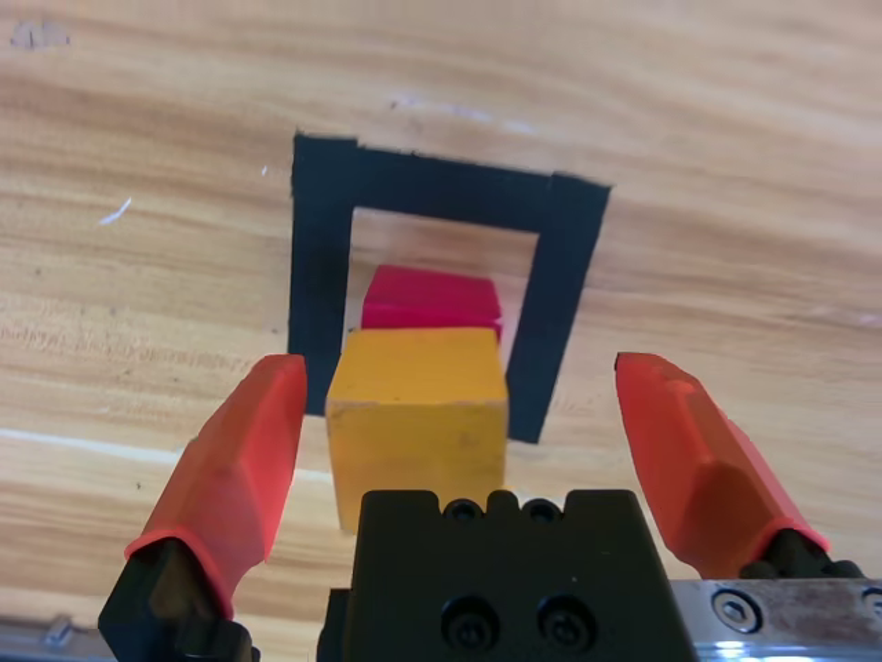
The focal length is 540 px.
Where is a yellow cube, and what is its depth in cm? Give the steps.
Pixel: (418, 396)
Edges: (328, 434), (507, 413)
Size in the image = √((507 − 328)² + (434 − 413)²) = 180 px
True size ≈ 4.1 cm
Distance = focal length × true size / size in the image = 540 × 4.1 / 180 = 12.3 cm
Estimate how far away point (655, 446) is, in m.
0.125
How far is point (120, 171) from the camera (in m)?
0.174
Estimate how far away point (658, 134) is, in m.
0.168
